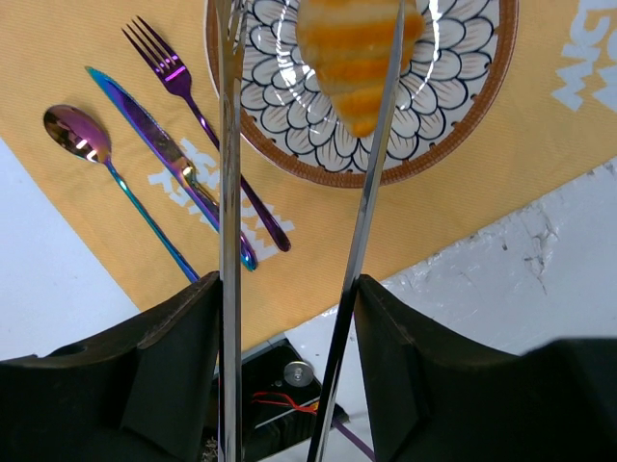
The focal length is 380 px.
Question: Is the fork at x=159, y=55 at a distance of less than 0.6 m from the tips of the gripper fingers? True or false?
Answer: true

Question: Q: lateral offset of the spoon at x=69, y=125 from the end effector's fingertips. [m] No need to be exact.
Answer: 0.18 m to the left

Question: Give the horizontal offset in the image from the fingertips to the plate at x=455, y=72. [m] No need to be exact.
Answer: 0.11 m to the right

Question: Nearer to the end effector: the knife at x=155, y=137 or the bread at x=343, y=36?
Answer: the bread

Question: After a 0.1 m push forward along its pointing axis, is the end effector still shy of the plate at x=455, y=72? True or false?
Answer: true

